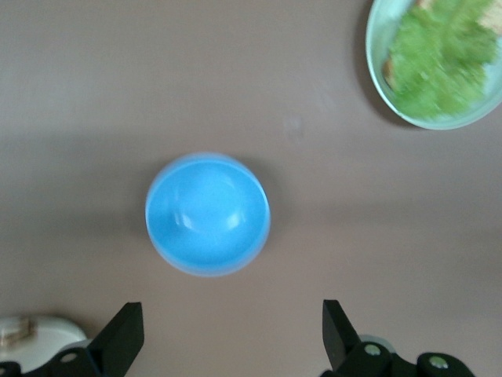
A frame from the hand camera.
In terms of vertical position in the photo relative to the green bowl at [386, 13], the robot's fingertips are further down.
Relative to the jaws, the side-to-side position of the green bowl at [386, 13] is 6.2 inches to the right.
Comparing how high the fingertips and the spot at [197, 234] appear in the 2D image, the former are lower.
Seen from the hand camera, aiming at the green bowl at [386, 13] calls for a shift up.
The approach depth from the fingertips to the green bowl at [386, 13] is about 7.7 inches.
